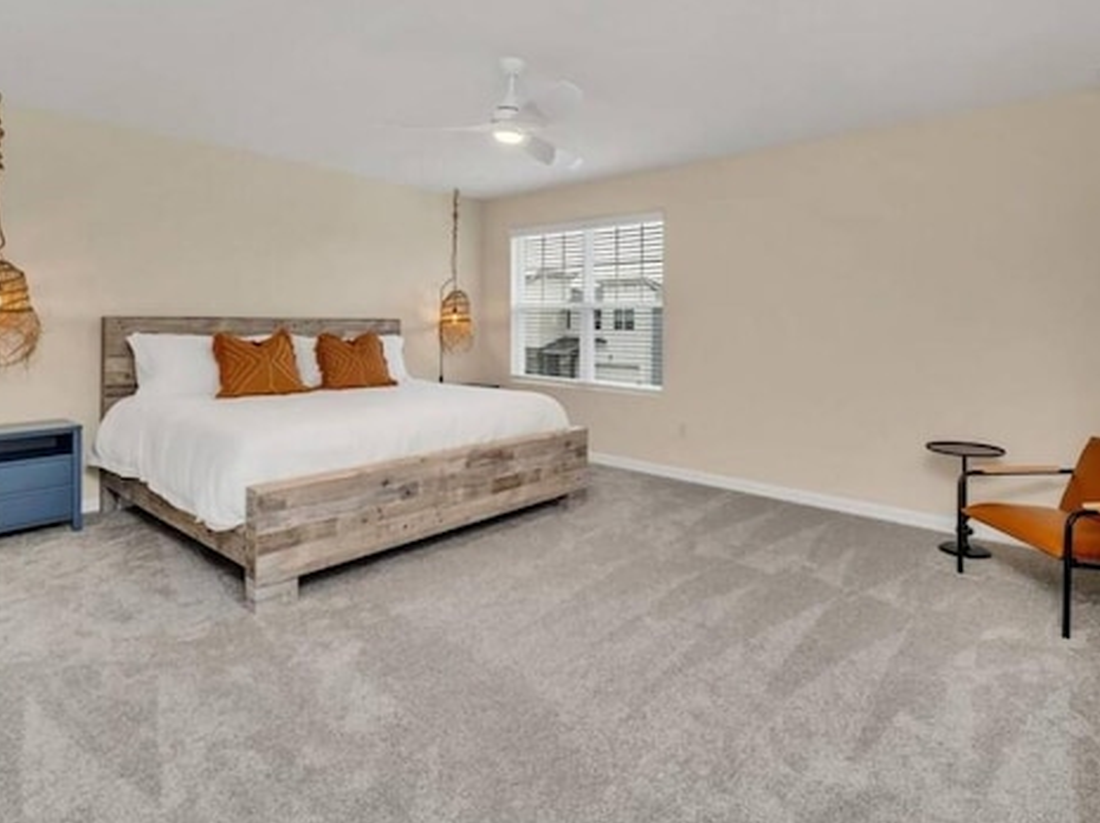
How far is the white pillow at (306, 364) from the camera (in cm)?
442.2
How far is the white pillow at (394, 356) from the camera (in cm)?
494.5
